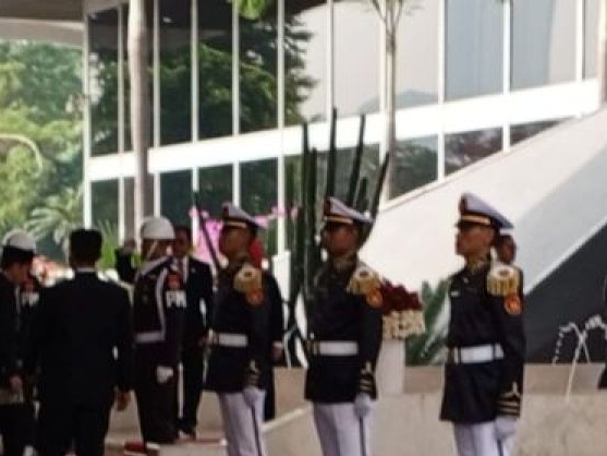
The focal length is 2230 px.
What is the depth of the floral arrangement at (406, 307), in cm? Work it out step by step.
Edges: (401, 284), (401, 340)
True size: about 36.1 cm
Apparent size = 340 - 284 = 56 px
Distance from the camera = focal length * true size / apparent size = 2230 * 36.1 / 56 = 1437.6 cm
